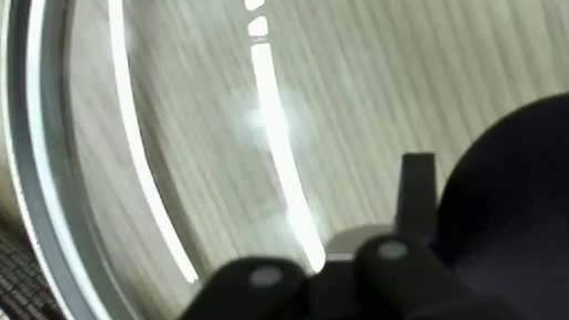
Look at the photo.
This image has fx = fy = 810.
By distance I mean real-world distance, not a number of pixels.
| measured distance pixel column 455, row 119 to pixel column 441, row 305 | 13.5 cm |
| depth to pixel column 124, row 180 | 26.4 cm |
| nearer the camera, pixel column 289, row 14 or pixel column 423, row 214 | Pixel column 423, row 214 |
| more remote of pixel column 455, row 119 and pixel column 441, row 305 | Pixel column 455, row 119 |
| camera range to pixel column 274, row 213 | 25.5 cm |
